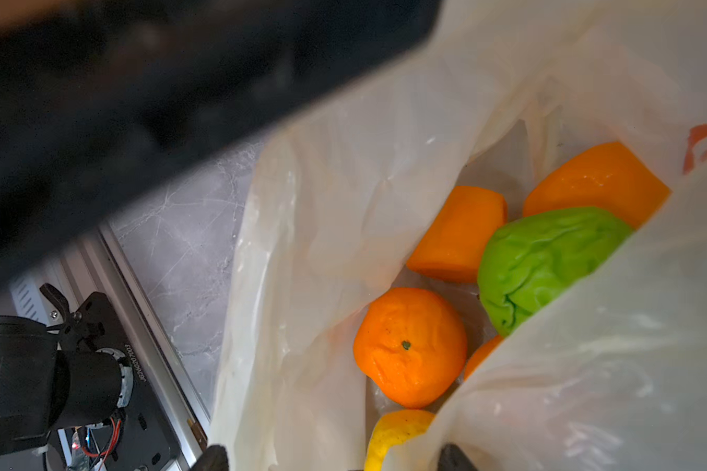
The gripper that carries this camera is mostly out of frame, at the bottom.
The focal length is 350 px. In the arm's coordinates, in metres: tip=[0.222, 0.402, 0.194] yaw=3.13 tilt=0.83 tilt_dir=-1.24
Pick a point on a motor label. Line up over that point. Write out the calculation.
Motor label: at (140, 376)
Spot straight below the gripper: (400, 427)
Error right in the picture: about -0.266 m
Error up in the picture: about 0.024 m
Picture right, in the arm's axes = (cos(yaw), sin(yaw)) = (cos(3.13), sin(3.13)) = (-1.000, 0.012)
Picture up, in the arm's axes = (-sin(yaw), cos(yaw)) = (-0.012, -1.000)
Move = error right * picture right + error up * picture up = -0.266 * (-1.000, 0.012) + 0.024 * (-0.012, -1.000) = (0.266, -0.027) m
Goal = tip + move = (0.222, 0.402) + (0.266, -0.027) = (0.488, 0.375) m
Distance to move = sqrt(0.266^2 + (-0.027)^2) = 0.267 m
Lined up before moving (within 0.02 m)? 0.267 >= 0.02, so no
